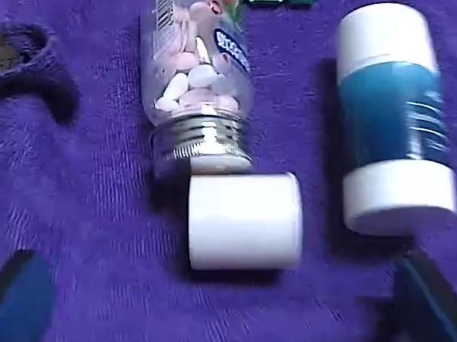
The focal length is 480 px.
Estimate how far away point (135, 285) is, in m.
0.136
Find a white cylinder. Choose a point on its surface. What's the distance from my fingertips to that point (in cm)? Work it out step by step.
Where the fingertips would meet: at (220, 253), depth ≈ 13.1 cm
White cylinder: at (244, 220), depth ≈ 12.8 cm
Ahead = object depth - fingertip depth = 12.8 - 13.1 = -0.3 cm
Right of the fingertips ≈ 0.6 cm
Down from the fingertips ≈ -1.0 cm
Total distance = √(ahead² + right² + down²) = √((-0.3)² + 0.6² + (-1.0)²) = 1.2 cm
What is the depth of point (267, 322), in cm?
11.3
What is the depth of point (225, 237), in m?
0.127
